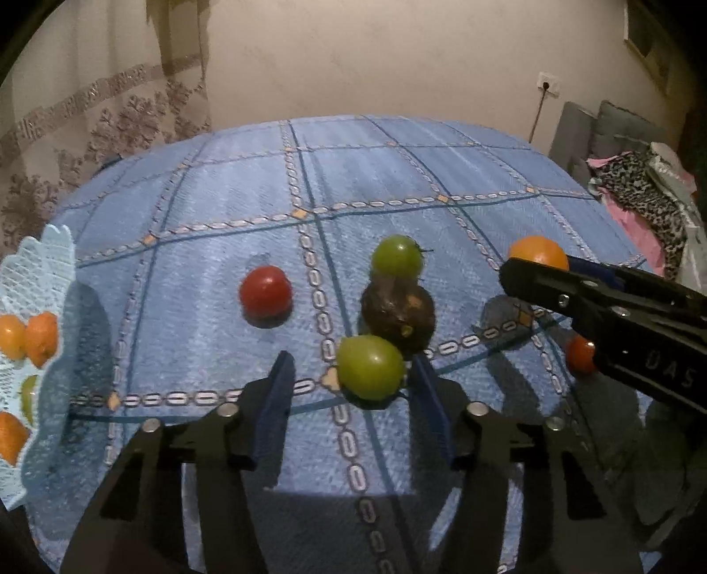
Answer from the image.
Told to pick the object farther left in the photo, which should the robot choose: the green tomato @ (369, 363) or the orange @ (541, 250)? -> the green tomato
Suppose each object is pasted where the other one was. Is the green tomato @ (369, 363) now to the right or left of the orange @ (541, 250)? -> right
